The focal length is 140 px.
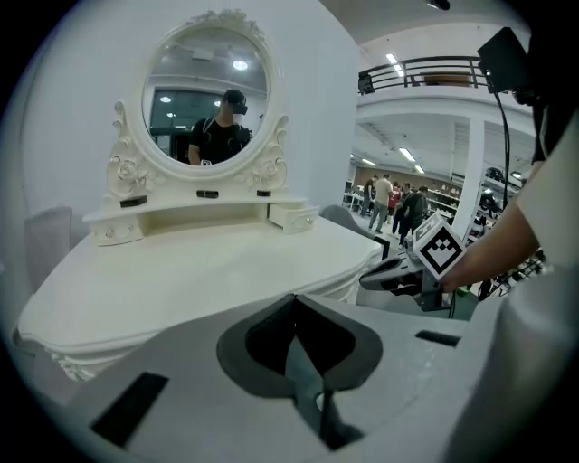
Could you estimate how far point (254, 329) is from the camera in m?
0.062

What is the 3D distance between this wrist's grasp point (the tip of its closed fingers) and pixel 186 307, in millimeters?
175

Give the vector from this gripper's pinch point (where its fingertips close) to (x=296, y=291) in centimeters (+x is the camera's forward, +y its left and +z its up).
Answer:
(11.0, 0.1, -5.3)

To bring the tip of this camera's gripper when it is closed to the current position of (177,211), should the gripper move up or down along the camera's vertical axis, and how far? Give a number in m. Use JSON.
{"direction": "up", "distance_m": 0.112}

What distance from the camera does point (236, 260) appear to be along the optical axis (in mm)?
269

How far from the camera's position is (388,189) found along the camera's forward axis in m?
3.191

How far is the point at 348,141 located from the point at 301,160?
408 mm

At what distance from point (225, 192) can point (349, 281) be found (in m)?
0.486

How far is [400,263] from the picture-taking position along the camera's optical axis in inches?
8.29

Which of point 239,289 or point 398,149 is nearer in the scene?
point 239,289

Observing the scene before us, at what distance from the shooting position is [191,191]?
1.261ft

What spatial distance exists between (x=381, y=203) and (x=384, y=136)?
2.050 m

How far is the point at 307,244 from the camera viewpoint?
0.374m

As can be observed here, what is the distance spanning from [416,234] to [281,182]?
0.513 metres

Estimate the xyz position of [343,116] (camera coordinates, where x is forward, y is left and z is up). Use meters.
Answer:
(0.643, -0.302, 0.672)

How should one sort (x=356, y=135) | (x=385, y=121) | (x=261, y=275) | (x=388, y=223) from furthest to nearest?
(x=388, y=223) > (x=356, y=135) > (x=385, y=121) > (x=261, y=275)

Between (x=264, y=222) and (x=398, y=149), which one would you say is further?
(x=398, y=149)

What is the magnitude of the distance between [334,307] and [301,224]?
0.356 meters

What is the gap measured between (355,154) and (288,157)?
5276mm

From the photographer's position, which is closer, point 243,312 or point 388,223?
point 243,312

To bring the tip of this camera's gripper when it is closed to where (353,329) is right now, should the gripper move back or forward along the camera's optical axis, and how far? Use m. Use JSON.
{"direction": "back", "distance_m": 0.053}

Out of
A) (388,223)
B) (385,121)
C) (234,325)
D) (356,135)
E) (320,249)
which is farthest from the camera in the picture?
(388,223)

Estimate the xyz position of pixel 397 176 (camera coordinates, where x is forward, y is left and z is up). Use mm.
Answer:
(4713, -4447, 2223)

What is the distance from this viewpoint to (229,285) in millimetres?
206

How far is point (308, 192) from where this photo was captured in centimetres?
71.3

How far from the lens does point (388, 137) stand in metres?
3.062

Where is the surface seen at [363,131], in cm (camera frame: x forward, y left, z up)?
(296.1, -190.6, 263.6)
